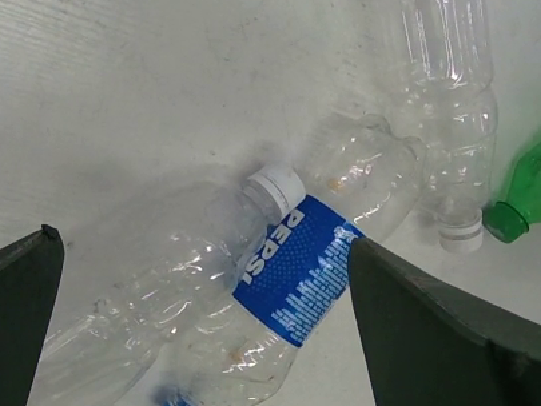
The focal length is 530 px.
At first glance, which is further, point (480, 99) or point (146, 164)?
point (480, 99)

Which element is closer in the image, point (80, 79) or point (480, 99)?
point (80, 79)

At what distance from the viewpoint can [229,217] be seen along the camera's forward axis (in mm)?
322

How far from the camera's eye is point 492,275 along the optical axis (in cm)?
48.2

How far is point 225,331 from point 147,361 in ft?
0.277

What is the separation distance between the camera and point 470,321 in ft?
0.298

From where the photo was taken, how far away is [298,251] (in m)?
0.307

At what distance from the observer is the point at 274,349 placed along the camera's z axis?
30.5cm

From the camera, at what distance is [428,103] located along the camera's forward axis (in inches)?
14.41

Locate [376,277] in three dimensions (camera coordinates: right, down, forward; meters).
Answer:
(0.025, 0.017, 0.128)

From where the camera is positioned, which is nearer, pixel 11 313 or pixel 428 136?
pixel 11 313

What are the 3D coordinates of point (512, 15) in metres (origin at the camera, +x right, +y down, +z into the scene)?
(0.183, -0.143, 0.410)

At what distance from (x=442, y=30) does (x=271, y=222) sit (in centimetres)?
15.3

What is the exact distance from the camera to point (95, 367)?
0.832ft

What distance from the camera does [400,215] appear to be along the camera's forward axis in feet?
1.059

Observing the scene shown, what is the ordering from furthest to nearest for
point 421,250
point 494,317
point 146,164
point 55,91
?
1. point 421,250
2. point 146,164
3. point 55,91
4. point 494,317

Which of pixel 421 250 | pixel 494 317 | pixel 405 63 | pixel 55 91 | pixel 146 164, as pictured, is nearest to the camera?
pixel 494 317

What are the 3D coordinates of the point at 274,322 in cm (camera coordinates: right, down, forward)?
(0.2, 6.8, 30.4)

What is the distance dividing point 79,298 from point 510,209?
0.336 metres

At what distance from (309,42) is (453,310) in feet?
0.851

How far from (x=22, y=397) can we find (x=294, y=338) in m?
0.204

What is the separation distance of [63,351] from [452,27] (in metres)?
0.281

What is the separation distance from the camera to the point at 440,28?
318mm
